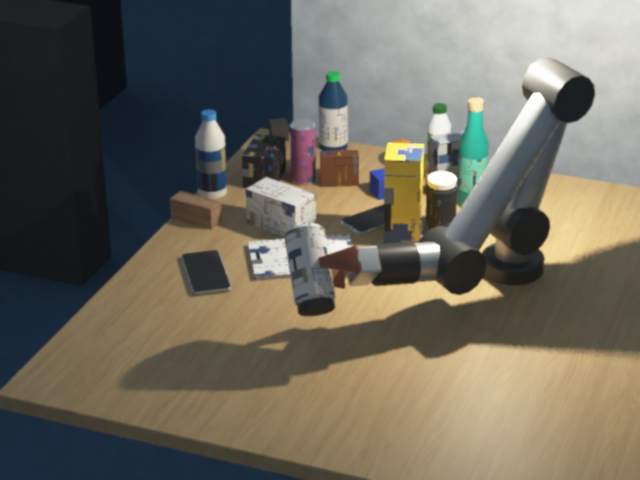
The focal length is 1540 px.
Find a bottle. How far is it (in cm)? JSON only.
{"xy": [472, 151], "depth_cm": 310.1}
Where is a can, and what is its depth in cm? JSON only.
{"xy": [303, 151], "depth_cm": 322.8}
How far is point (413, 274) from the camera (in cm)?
273.0
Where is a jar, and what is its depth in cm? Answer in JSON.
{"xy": [440, 200], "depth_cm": 302.1}
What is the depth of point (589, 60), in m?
3.406
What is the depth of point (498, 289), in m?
2.887
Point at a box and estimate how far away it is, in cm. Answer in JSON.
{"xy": [339, 168], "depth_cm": 324.3}
